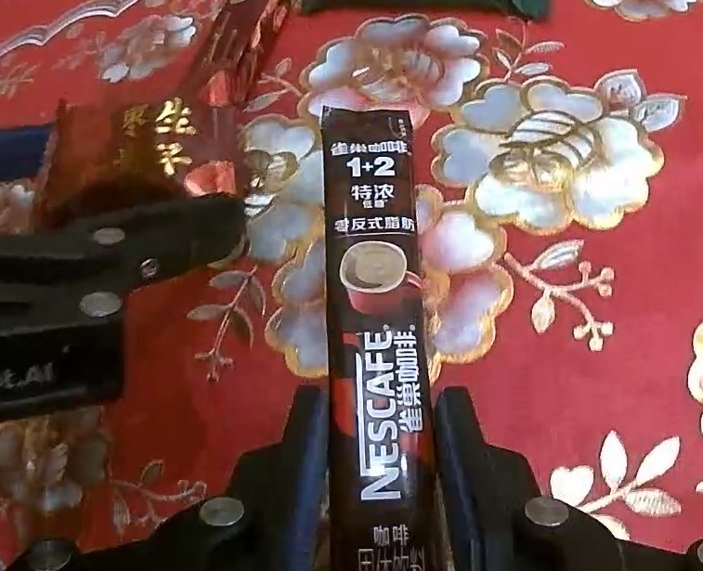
> I wonder if pixel (x=377, y=475) is further away from the camera than pixel (x=541, y=71).
(1) No (2) Yes
(1) No
> Which of these is closer to the viewer: pixel (x=379, y=93) or pixel (x=138, y=480)?
(1) pixel (x=379, y=93) (2) pixel (x=138, y=480)
(2) pixel (x=138, y=480)
> camera to pixel (x=408, y=84) longer than camera to pixel (x=132, y=185)?
(1) Yes (2) No
(1) Yes
> Checking: how far is pixel (x=266, y=282) from my camera right now?
(1) 32 centimetres (2) 16 centimetres
(2) 16 centimetres
> How distant is pixel (x=408, y=84) from pixel (x=377, y=475)?
(1) 3 centimetres (2) 6 centimetres (3) 1 centimetre (4) 12 centimetres
(4) 12 centimetres
